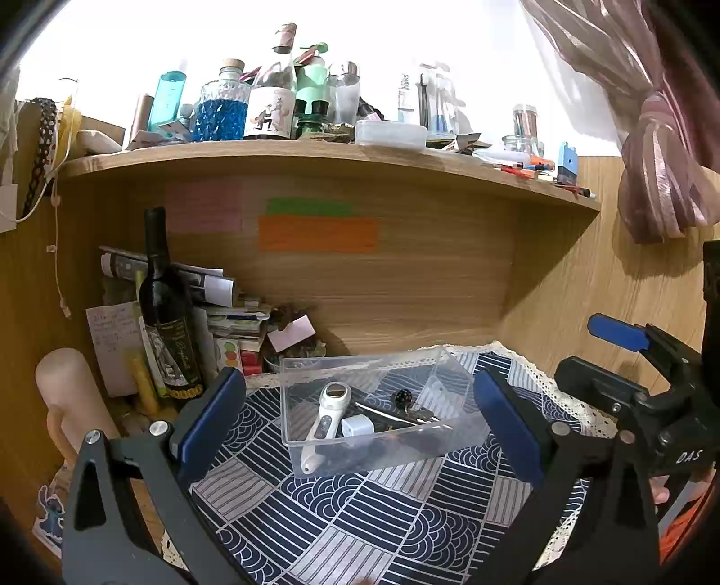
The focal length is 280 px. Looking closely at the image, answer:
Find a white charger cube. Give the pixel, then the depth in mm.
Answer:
[357, 426], 300 mm

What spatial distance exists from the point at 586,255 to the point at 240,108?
1.757 ft

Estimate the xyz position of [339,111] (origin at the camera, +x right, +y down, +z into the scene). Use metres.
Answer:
(-0.027, -0.230, 0.302)

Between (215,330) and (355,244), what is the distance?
0.881 ft

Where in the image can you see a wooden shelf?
(315, 155)

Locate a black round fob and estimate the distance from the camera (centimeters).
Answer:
[402, 397], 37.7 centimeters

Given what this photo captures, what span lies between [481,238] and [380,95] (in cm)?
34.0

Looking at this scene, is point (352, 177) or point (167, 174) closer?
point (167, 174)

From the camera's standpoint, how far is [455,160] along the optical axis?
24.5 cm

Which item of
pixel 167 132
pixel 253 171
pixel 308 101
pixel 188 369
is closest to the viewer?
pixel 167 132

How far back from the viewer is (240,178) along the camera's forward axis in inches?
15.53

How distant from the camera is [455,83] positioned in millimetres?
418

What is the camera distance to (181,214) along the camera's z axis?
387 millimetres

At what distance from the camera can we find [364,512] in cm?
21.8

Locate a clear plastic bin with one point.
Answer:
[432,360]

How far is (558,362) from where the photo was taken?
1.333 feet

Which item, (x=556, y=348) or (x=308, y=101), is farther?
(x=556, y=348)

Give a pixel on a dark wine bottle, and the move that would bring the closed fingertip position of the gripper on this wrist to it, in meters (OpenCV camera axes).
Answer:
(164, 306), offset (-0.223, -0.016, 0.129)

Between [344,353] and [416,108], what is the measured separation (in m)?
0.467

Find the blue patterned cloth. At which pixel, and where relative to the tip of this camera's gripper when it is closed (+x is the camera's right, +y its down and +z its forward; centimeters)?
[342,509], offset (-1.8, 19.1, 8.9)

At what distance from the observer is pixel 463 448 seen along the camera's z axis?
305 mm

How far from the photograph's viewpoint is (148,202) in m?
0.362

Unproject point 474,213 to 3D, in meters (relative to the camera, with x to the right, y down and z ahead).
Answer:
(0.224, -0.152, 0.495)
